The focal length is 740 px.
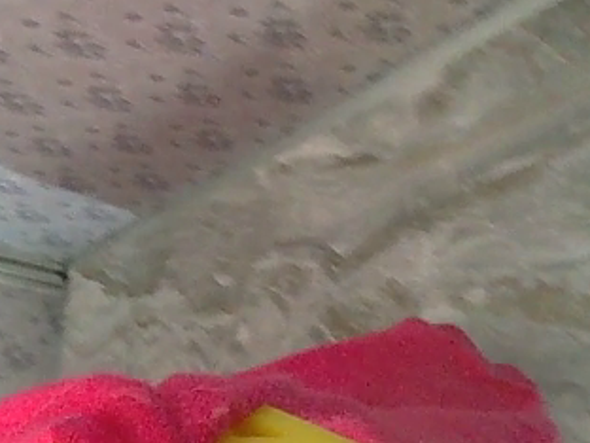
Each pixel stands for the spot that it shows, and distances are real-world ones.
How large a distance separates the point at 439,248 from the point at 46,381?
2.203ft

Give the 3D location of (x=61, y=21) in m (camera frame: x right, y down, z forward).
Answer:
(-0.191, -0.164, 0.577)

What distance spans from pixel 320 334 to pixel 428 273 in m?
0.116

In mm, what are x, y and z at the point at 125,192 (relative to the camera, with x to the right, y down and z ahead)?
(-202, -34, 865)

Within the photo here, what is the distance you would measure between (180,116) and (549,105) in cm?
34.3

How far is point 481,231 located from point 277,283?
8.39 inches

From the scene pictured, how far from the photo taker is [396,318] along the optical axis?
58.8 centimetres

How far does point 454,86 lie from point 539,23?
7.8 centimetres

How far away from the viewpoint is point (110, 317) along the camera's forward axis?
0.902 m

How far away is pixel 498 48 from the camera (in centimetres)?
57.9

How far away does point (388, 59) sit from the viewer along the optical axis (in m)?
0.662

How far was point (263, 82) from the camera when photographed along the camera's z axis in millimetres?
680

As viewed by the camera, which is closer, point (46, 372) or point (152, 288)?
point (152, 288)

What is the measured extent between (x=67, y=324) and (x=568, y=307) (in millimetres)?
689

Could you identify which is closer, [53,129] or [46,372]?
[53,129]

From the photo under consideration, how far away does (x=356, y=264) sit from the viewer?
0.633 m

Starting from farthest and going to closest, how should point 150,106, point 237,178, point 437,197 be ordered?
point 237,178 → point 150,106 → point 437,197

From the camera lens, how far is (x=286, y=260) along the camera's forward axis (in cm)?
69.5

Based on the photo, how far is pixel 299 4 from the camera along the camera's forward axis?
1.919 feet

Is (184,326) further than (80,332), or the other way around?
(80,332)

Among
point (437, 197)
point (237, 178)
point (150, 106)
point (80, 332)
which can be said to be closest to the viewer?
point (437, 197)

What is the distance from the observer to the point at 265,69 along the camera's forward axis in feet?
2.172

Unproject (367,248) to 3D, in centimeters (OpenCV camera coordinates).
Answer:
(5.8, 2.2, 62.7)
